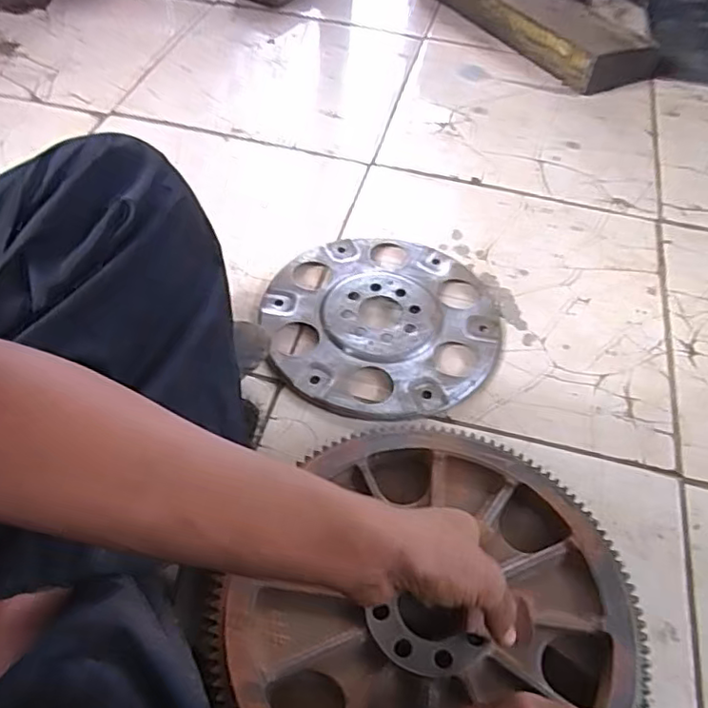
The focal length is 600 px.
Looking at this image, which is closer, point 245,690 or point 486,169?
point 245,690

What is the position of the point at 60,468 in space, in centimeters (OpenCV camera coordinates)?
(-14.3, 5.6, 29.1)

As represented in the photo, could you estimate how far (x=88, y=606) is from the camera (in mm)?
361

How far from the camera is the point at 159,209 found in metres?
0.466

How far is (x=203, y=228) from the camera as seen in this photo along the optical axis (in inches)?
20.03

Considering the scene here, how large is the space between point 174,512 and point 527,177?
747 mm

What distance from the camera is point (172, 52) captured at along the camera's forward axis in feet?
3.493

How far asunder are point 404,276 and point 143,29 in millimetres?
786

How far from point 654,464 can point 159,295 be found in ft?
1.582

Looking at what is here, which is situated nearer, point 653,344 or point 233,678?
point 233,678

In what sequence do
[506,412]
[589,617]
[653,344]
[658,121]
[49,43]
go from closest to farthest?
[589,617]
[506,412]
[653,344]
[658,121]
[49,43]

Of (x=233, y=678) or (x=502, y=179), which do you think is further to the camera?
(x=502, y=179)

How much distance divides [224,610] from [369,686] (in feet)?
0.388

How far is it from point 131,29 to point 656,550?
46.34 inches

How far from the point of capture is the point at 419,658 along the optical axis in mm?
418

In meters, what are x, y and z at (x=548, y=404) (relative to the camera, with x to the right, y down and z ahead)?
(0.203, 0.054, 0.623)

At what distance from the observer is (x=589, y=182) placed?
866 millimetres

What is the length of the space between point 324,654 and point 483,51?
1073 millimetres

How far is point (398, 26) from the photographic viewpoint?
1232 mm

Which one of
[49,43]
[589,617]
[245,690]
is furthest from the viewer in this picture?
[49,43]

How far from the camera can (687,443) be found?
59.5cm

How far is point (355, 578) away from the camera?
1.065 feet

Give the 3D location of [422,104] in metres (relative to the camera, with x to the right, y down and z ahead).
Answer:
(0.110, -0.402, 0.990)
